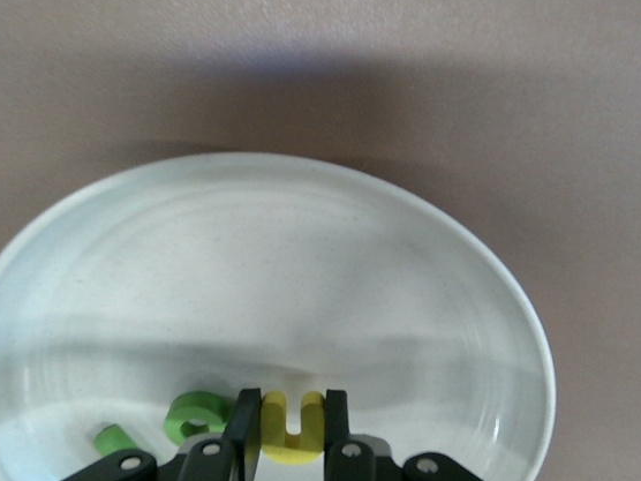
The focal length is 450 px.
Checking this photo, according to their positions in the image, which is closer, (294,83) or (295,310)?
(294,83)

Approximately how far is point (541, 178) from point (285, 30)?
90 mm

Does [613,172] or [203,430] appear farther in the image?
[203,430]

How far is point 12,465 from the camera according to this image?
0.530ft

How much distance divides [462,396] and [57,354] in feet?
0.491

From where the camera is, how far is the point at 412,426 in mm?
174

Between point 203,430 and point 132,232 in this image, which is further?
point 203,430

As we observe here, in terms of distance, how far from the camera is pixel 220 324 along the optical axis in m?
0.159

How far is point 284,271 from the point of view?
150mm

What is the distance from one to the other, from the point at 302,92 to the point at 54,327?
0.115 metres

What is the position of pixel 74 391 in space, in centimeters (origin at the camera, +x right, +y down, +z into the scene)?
(-9.4, 5.8, 16.8)

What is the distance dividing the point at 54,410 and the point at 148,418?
0.034 metres

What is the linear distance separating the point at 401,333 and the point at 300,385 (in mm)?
44

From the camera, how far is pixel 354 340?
0.160m

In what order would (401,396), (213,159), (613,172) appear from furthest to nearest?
(401,396) → (613,172) → (213,159)

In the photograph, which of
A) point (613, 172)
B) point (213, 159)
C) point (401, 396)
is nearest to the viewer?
point (213, 159)

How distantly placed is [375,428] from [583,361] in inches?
3.31

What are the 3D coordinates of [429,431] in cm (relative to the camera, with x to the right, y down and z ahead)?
(4.3, 7.6, 17.5)

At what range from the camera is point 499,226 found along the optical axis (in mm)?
147

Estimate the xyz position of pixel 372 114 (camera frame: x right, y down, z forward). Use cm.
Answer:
(1.6, -3.8, 13.5)

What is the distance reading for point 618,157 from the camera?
13.8 centimetres

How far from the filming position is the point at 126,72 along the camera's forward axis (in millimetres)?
132

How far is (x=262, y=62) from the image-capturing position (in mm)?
130
